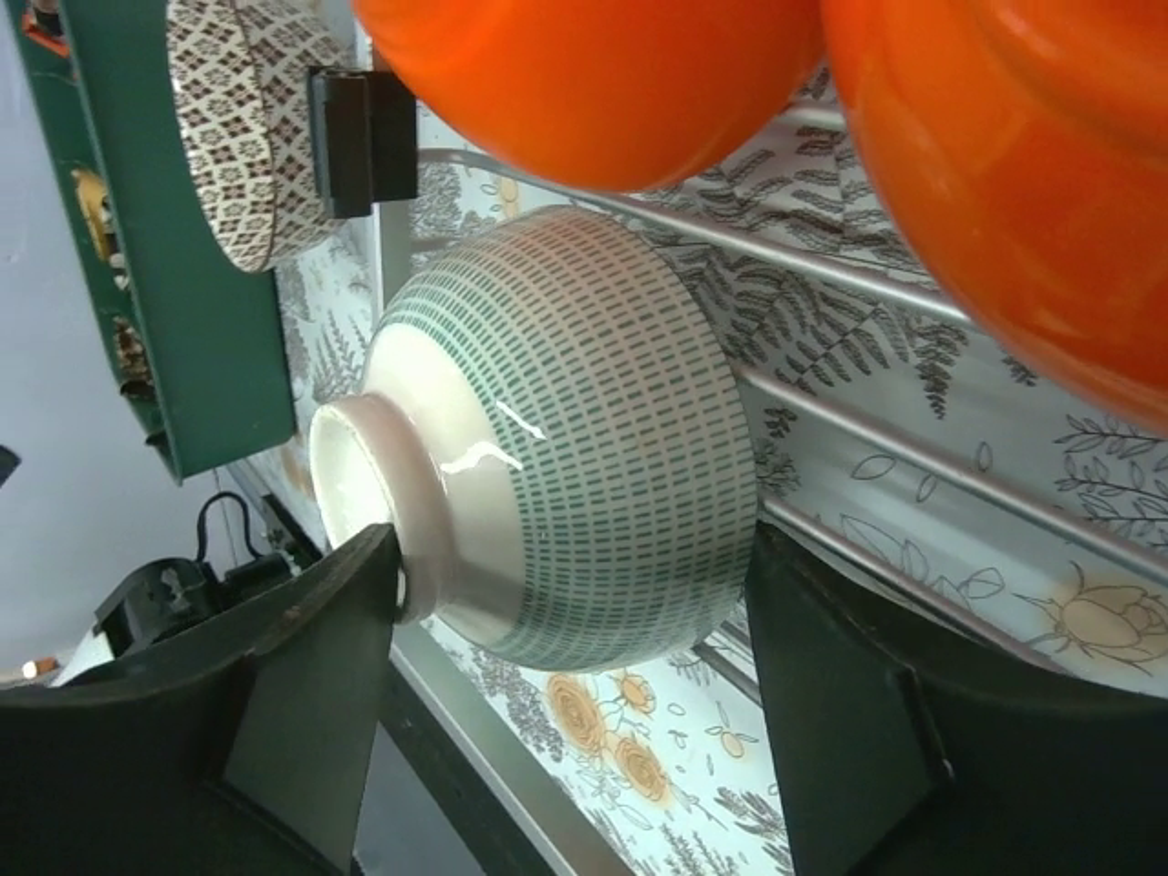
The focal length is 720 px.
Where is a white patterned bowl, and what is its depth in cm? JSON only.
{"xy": [544, 433], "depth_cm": 12.3}
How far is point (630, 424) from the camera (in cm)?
12.4
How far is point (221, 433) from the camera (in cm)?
48.0
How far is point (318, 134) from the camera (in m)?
0.156
